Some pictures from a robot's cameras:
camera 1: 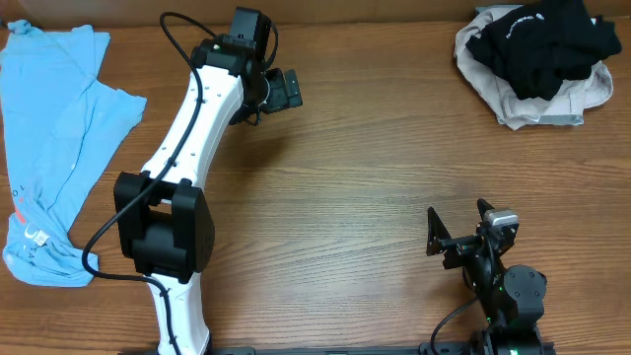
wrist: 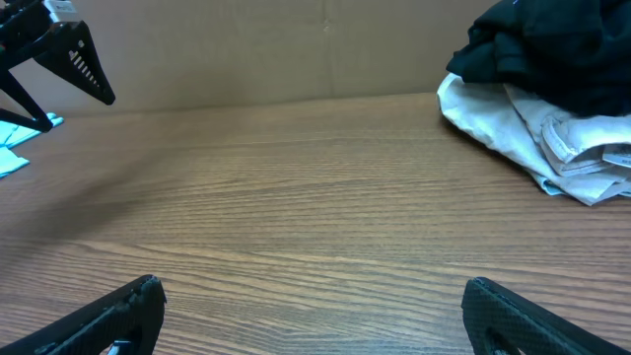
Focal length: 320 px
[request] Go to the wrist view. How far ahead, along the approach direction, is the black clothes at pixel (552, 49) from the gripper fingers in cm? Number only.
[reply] 23.1
